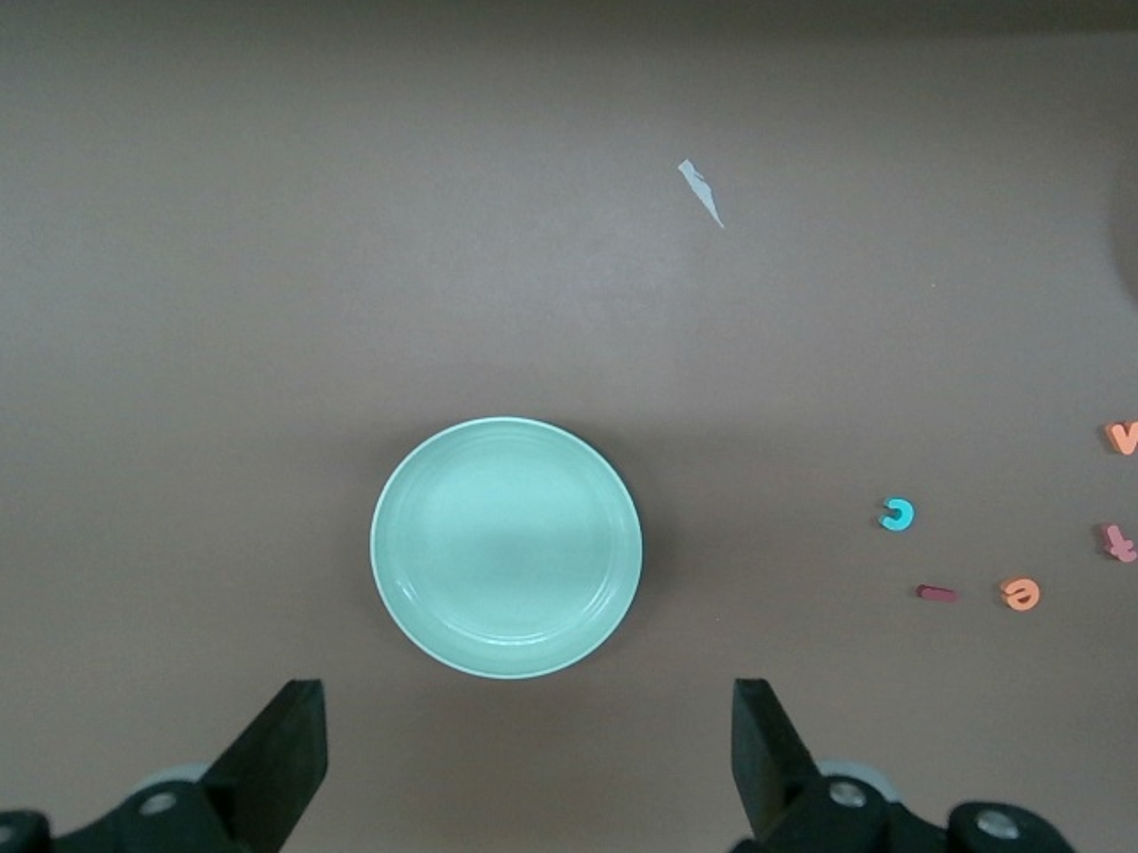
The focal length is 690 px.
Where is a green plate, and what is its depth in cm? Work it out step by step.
Pixel: (504, 528)
Edge pixels: (372, 548), (641, 548)
Apparent size = 641 - 372 = 269 px
Actual size ≈ 19.6 cm
Distance = focal length · actual size / apparent size = 690 · 19.6 / 269 = 50.3 cm
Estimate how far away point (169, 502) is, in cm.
52.3
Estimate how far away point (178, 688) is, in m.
0.544
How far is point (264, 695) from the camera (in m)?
0.544
